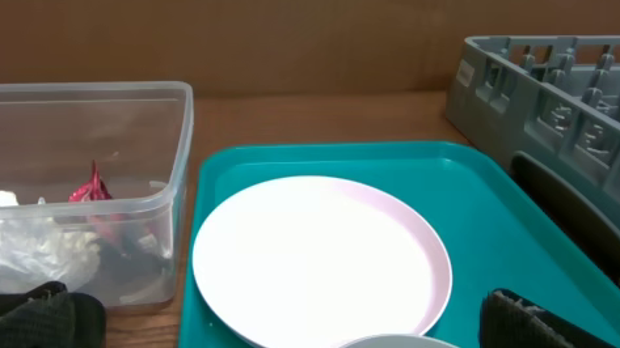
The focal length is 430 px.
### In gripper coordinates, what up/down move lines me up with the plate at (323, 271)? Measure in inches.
5.7 in down

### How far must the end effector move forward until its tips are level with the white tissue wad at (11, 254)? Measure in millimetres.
about 123 mm

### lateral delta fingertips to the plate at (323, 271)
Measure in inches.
1.3 in to the right

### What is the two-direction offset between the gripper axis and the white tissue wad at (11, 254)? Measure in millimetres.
154 mm to the left / 86 mm down

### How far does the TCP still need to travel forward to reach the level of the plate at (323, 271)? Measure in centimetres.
about 17.6 cm

